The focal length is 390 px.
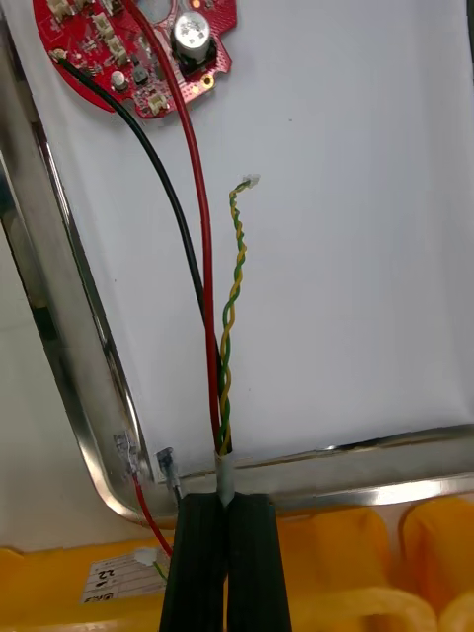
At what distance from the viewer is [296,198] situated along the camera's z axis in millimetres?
200

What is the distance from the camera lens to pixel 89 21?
17.5 centimetres

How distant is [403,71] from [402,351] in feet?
0.460

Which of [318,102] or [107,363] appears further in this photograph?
[107,363]

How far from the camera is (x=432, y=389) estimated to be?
0.723ft

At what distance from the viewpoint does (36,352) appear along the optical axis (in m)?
0.237

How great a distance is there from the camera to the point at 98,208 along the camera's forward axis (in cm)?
20.8

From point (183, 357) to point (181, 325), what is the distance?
20mm

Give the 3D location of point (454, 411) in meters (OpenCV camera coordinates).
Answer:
(0.130, 0.055, 0.222)

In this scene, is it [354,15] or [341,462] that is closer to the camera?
[354,15]

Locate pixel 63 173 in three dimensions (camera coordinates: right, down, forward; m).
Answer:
(-0.087, -0.075, 0.204)

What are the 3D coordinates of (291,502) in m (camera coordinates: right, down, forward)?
(0.035, 0.103, 0.215)

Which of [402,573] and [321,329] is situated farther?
[402,573]

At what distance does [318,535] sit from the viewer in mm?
226

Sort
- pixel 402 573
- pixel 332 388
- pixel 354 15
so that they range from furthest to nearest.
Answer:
pixel 402 573, pixel 332 388, pixel 354 15

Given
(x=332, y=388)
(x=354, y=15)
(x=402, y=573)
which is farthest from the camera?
(x=402, y=573)

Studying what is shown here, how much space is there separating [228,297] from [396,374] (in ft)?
0.342

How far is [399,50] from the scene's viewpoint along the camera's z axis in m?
0.180

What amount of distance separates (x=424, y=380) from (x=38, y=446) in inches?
9.61

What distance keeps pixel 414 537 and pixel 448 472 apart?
0.064 m

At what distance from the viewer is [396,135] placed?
0.189m

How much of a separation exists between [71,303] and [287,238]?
0.120 meters

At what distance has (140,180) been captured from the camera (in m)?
0.203
